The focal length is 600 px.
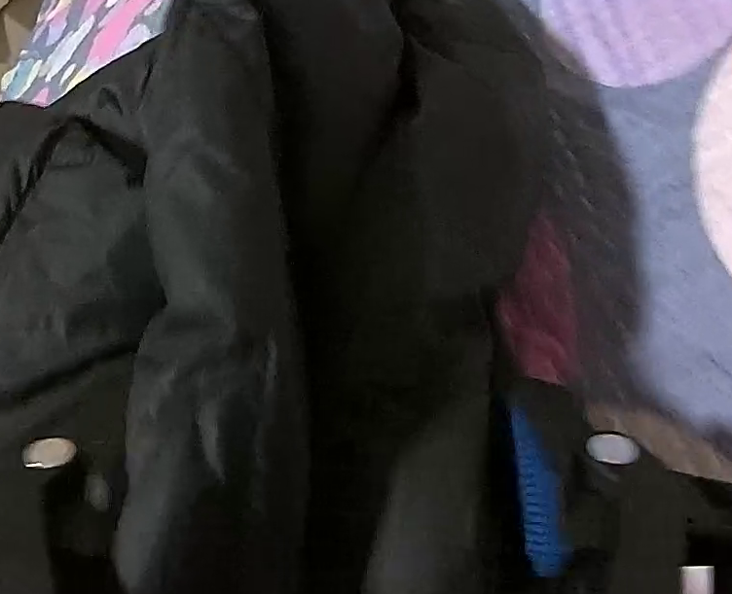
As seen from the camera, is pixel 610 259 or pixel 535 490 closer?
pixel 535 490

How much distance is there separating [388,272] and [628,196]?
70 millimetres

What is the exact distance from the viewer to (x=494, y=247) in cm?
12.2

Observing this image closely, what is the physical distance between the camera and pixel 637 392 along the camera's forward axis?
123 millimetres

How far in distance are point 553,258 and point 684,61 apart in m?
0.07

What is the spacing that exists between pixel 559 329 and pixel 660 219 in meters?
0.04

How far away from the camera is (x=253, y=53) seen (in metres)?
0.11

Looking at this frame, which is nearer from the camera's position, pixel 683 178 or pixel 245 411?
pixel 245 411

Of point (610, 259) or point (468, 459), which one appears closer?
point (468, 459)

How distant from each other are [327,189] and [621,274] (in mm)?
74

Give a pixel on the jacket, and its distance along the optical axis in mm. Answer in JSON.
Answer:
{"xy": [325, 158], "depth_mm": 112}

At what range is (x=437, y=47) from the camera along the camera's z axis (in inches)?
5.42

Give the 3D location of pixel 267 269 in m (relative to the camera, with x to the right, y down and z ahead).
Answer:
(-0.016, -0.004, 0.098)

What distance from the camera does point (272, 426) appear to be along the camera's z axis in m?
0.09

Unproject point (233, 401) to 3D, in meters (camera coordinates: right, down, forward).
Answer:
(-0.020, 0.016, 0.089)

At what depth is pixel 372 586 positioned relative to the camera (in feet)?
0.29

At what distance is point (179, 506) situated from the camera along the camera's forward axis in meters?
0.08

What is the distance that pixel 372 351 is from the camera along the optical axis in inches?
4.24
